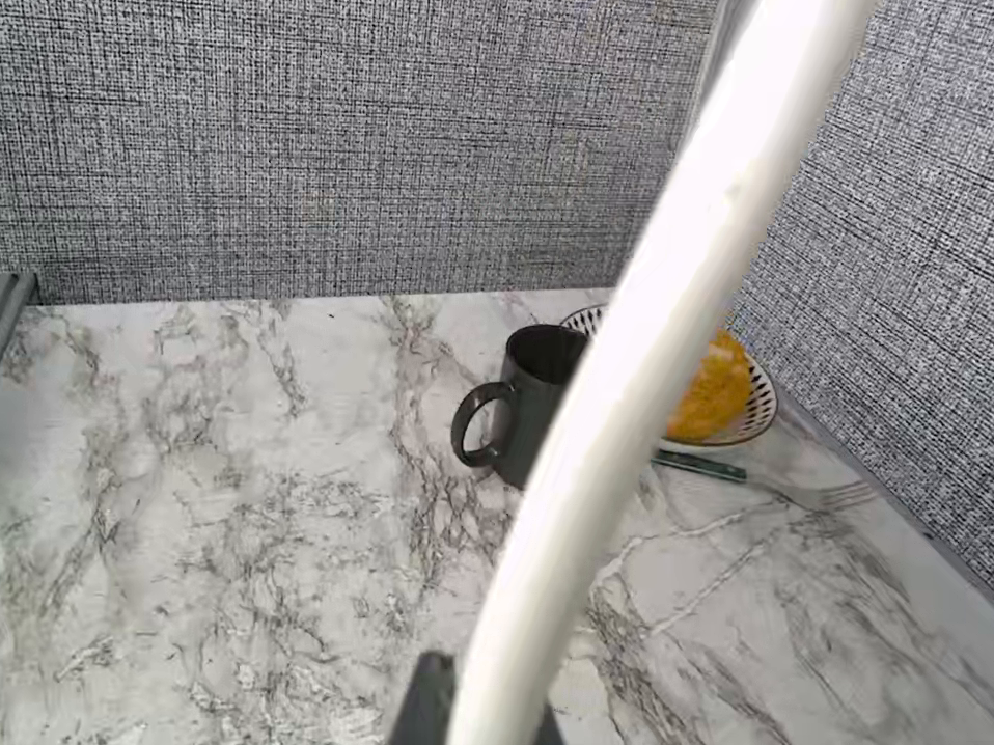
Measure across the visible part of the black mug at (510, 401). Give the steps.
True span ≈ 11.5 cm
Edge pixels: (482, 466), (546, 324)
Span in pixels = √((546 - 482)² + (466 - 324)²) = 156 px
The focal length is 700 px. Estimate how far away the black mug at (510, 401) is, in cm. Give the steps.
Depth = focal length · true span / span in pixels = 700 · 11.5 / 156 = 51.6 cm
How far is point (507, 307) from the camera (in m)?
0.786
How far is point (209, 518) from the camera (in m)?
0.476
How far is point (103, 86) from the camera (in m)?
0.640
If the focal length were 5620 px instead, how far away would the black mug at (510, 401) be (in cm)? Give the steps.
Depth = focal length · true span / span in pixels = 5620 · 11.5 / 156 = 414.3 cm
